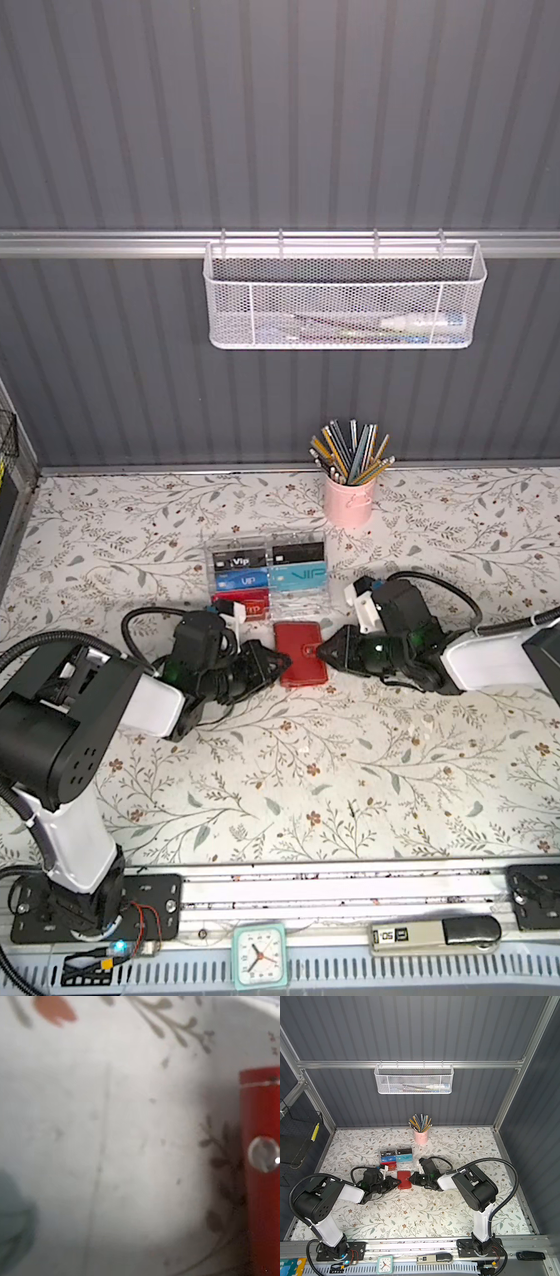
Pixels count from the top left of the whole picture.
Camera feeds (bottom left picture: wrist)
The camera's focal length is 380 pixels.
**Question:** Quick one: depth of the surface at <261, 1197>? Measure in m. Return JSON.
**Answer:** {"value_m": 0.074}

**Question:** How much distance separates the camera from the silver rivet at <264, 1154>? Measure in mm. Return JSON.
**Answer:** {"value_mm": 72}

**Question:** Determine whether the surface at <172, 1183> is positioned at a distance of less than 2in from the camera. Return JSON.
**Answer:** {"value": false}

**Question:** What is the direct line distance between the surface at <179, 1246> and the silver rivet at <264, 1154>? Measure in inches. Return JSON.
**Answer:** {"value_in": 1.1}

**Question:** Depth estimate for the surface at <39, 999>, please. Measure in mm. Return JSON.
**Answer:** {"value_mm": 73}

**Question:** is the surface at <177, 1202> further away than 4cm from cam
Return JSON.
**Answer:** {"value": true}

